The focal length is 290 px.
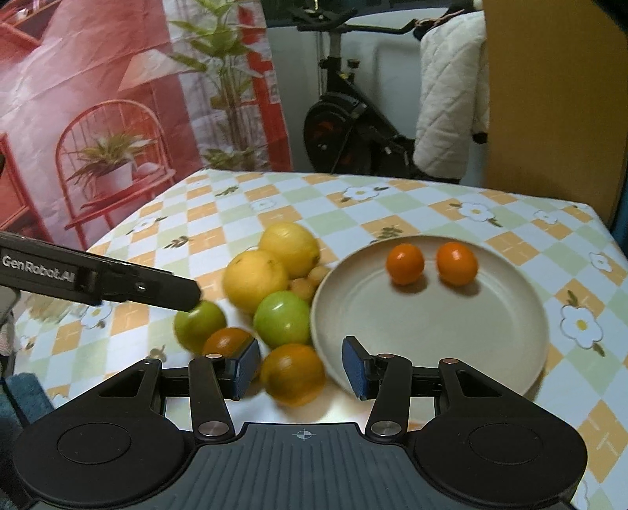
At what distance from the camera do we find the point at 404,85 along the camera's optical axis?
3.609ft

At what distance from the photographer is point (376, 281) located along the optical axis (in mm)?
272

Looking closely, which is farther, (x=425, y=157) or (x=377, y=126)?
(x=377, y=126)

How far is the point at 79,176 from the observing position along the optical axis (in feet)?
2.421

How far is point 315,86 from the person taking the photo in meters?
1.402

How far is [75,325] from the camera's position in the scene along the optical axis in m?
0.298

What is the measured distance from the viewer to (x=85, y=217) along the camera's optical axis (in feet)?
2.663

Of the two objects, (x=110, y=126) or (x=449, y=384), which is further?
(x=110, y=126)

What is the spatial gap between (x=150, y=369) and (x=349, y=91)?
128.9 cm

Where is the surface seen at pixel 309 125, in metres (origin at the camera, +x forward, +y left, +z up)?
(1.342, -0.037, 0.751)

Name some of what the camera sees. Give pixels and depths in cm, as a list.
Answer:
- cream plate (431, 325): 22.2 cm
- exercise bike (345, 125): 113.8 cm

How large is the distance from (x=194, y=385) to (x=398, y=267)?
212mm

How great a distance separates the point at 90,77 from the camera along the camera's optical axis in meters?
0.592

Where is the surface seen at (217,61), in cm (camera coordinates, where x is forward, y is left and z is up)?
(83.0, 30.9, 77.6)

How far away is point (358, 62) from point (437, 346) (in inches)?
46.76

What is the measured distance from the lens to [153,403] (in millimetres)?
65

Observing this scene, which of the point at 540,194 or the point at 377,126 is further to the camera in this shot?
the point at 377,126

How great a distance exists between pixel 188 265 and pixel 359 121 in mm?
1042
